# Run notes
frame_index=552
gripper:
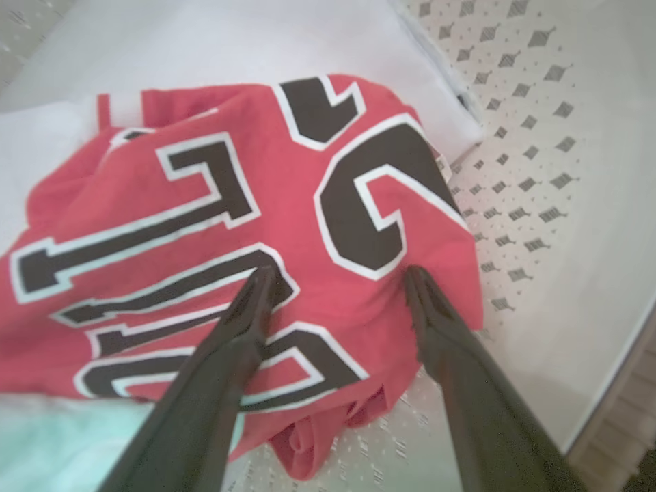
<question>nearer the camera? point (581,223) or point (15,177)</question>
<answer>point (581,223)</answer>
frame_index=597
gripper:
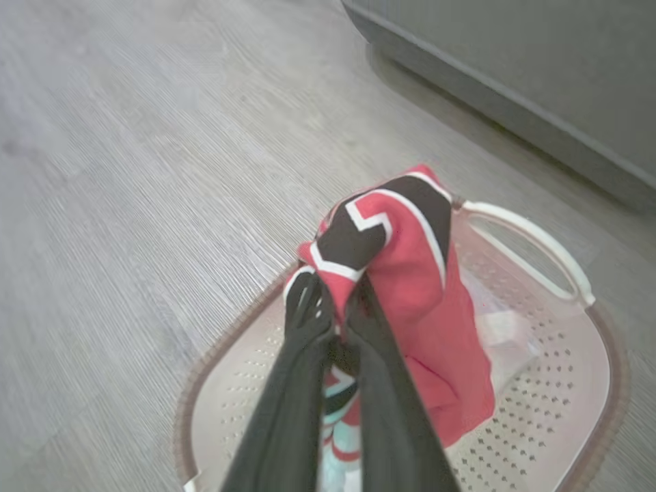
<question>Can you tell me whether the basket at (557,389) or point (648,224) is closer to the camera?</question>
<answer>basket at (557,389)</answer>
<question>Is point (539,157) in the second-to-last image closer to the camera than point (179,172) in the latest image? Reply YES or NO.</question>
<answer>YES</answer>
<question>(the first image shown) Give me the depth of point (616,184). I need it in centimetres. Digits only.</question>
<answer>9.4</answer>
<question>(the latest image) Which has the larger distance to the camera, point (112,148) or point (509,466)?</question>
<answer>point (112,148)</answer>
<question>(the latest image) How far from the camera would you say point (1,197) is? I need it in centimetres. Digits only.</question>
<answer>54.7</answer>
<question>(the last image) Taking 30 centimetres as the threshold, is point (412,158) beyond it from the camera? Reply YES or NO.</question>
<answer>YES</answer>
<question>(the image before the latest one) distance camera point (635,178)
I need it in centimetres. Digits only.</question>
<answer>9.0</answer>
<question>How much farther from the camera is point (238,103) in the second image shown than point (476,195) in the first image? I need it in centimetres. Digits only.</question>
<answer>39.0</answer>
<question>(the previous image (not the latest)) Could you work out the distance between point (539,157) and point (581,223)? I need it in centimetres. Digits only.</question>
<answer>3.3</answer>
